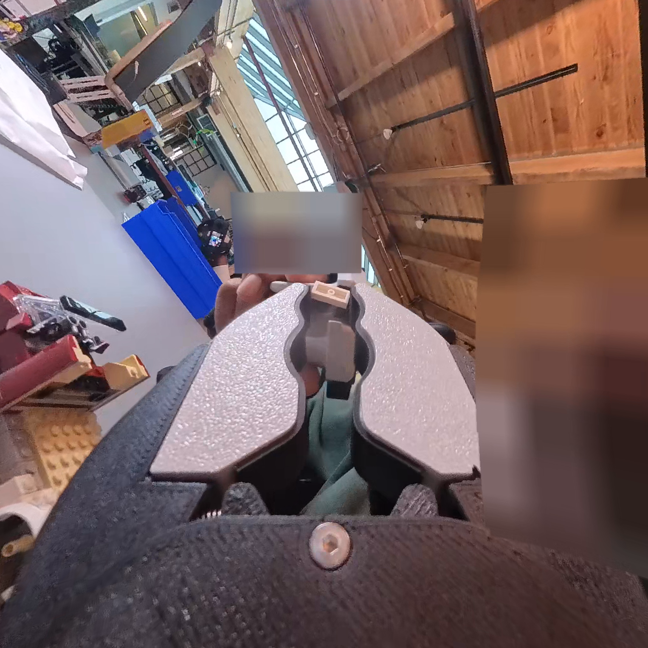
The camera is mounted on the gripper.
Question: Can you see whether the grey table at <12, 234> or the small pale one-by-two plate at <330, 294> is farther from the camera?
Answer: grey table

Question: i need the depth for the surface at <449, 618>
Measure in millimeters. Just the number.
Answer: 44

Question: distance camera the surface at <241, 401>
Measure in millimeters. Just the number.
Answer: 78

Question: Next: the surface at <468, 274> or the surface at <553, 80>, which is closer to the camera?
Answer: surface at <553, 80>

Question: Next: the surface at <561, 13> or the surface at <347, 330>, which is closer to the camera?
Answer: surface at <347, 330>

